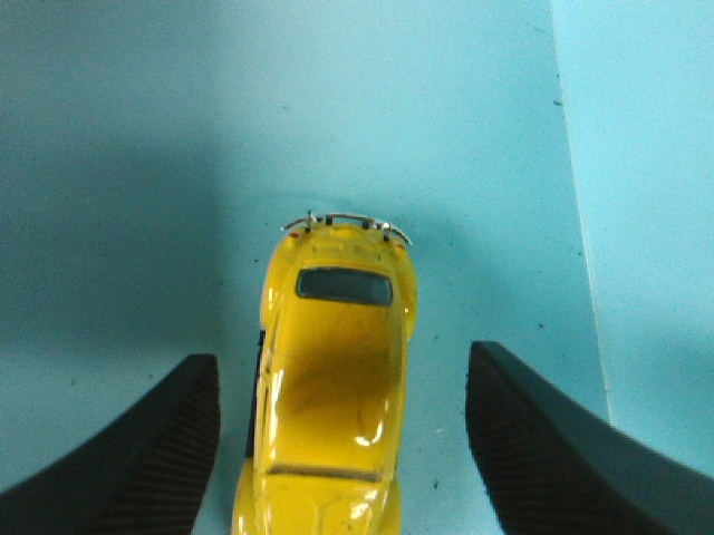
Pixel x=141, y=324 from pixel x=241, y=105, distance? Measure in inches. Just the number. 3.3
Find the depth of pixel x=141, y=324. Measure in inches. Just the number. 7.3
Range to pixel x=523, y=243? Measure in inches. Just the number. 7.7
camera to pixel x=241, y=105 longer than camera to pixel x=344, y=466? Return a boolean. true
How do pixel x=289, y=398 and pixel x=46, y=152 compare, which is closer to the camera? pixel x=289, y=398
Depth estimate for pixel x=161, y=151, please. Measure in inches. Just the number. 7.6
